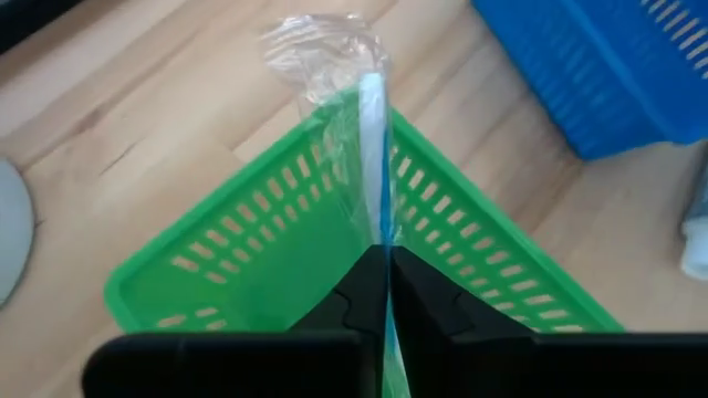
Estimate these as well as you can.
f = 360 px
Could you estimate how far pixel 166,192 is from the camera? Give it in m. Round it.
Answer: ~0.17 metres
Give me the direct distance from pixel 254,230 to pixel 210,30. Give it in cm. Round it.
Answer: ~13 centimetres
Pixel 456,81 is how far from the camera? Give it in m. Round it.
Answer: ~0.20 metres
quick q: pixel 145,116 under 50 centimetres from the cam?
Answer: yes
